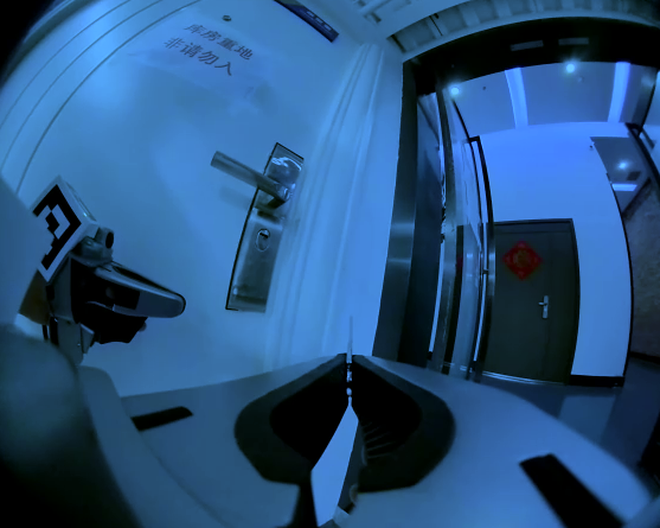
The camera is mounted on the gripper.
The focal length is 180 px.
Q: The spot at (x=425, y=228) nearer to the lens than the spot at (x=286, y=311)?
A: no
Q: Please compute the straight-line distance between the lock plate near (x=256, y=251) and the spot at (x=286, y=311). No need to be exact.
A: 12 centimeters
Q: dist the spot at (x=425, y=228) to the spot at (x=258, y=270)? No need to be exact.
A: 49 centimeters
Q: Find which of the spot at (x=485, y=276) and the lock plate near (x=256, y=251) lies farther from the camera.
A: the spot at (x=485, y=276)
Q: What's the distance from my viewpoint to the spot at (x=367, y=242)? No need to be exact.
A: 44 centimeters
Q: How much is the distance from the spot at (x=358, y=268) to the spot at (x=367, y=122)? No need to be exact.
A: 43 centimeters
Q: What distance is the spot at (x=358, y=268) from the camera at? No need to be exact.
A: 42 centimeters
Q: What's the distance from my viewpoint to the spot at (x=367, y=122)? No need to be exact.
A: 44 centimeters
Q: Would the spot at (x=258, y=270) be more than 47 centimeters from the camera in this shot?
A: no
